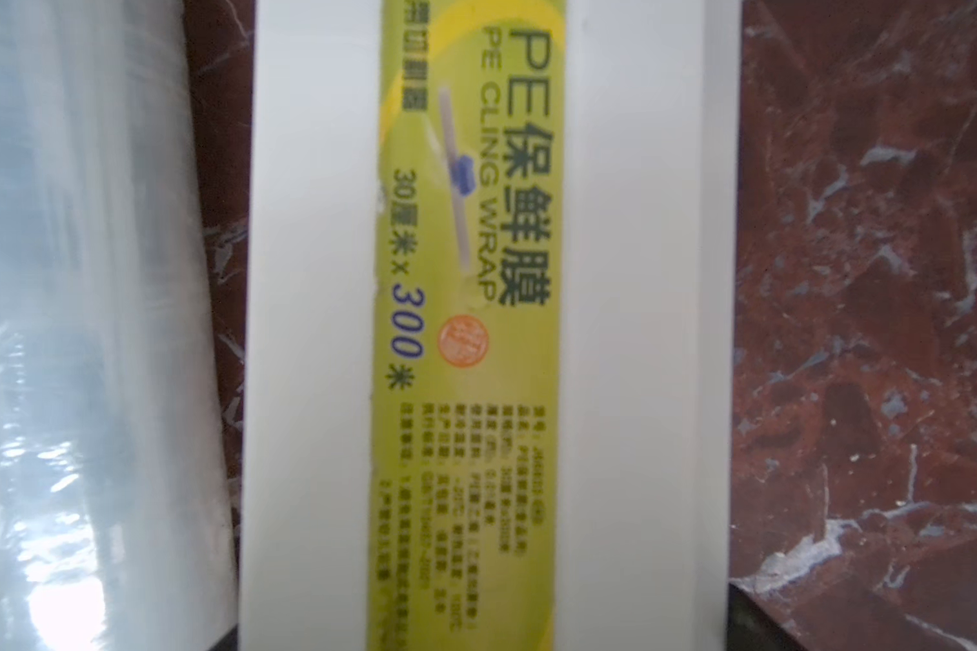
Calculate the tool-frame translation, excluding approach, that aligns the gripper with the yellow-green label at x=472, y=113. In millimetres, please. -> left: 6 mm, up: 88 mm
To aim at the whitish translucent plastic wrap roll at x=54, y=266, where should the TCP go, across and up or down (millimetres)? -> left: 105 mm, up: 59 mm
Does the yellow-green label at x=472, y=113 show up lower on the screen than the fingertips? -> no
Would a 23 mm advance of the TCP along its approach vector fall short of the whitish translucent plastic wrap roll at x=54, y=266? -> yes
